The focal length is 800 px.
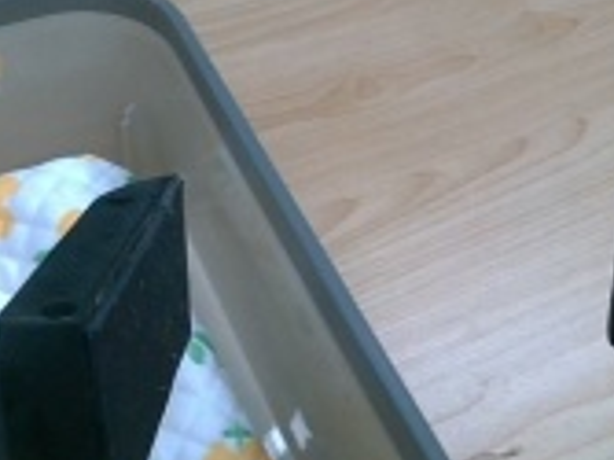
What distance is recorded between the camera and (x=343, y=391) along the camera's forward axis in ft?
0.62

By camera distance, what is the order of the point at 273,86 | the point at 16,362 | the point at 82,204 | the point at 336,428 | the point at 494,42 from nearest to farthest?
the point at 16,362 → the point at 336,428 → the point at 82,204 → the point at 273,86 → the point at 494,42

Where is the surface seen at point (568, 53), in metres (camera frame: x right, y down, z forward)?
(0.127, -0.086, 0.381)

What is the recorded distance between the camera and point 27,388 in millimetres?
74

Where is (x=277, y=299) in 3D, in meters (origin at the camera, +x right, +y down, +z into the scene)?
(-0.008, 0.019, 0.218)

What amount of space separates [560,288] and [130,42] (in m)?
0.18

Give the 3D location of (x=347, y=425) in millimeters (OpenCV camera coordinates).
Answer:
(10, 46, 192)

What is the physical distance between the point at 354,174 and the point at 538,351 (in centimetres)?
10.1

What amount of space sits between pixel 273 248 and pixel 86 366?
0.454ft

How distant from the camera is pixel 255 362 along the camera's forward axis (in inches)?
10.00

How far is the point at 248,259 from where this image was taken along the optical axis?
0.23 metres

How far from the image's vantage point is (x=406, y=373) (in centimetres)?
27.1

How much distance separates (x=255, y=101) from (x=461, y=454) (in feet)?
0.57

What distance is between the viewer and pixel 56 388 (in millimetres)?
73

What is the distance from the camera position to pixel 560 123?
35.0 cm

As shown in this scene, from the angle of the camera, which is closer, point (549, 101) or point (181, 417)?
point (181, 417)

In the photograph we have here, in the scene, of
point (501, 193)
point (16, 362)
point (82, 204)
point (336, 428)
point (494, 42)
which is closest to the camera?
point (16, 362)

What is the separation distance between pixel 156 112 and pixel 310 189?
0.239ft

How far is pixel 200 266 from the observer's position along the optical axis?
28.5 centimetres

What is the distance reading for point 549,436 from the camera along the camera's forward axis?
10.21 inches

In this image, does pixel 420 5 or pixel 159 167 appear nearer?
pixel 159 167

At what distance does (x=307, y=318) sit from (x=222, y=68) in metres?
0.19

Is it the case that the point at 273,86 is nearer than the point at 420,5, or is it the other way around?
the point at 273,86
